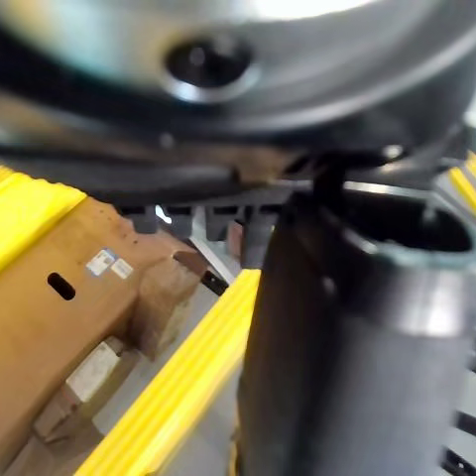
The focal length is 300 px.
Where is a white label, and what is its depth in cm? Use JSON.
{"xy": [103, 260], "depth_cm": 61.6}
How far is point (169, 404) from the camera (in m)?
0.339
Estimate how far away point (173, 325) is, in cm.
62.3
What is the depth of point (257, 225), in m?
0.101
